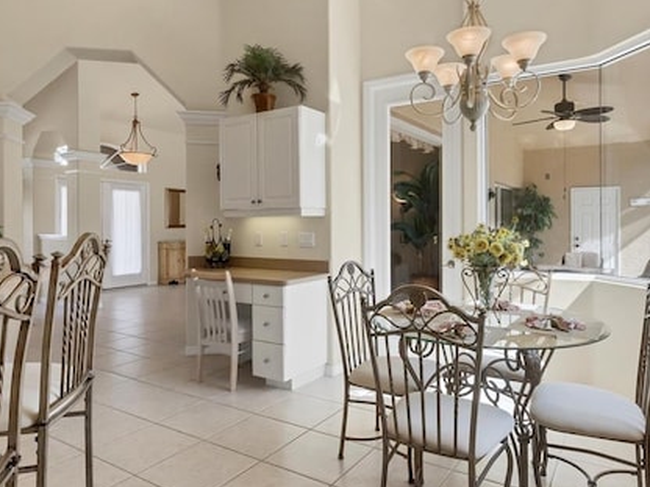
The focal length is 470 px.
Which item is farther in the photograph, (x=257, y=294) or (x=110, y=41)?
(x=110, y=41)

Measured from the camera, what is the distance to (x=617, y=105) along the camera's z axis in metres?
3.56

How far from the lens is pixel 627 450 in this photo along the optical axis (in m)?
2.74

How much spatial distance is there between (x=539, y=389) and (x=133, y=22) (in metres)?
4.57

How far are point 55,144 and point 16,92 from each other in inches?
168

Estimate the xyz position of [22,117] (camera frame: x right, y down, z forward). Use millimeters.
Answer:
(-3063, -1282, 4848)

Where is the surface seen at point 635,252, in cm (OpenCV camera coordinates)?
(227, 6, 341)

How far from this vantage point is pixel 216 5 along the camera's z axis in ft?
14.9

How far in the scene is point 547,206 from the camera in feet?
12.9

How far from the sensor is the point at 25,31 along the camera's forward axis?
14.3ft

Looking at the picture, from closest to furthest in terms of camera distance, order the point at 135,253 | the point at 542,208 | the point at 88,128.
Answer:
the point at 542,208, the point at 88,128, the point at 135,253

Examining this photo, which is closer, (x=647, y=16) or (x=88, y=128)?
(x=647, y=16)

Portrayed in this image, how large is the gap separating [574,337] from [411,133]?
2.77 meters

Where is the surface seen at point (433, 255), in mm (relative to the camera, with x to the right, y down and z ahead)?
(1023, 105, 4438)

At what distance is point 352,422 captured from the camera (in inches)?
125

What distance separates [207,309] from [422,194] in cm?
218

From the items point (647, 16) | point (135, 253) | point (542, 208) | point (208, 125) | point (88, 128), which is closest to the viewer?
point (647, 16)

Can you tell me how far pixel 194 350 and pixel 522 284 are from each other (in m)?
3.08

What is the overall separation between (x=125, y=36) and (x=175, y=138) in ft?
21.6

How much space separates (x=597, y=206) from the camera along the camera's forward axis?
146 inches

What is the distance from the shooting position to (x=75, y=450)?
9.50ft

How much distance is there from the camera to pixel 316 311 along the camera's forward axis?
4.00 meters
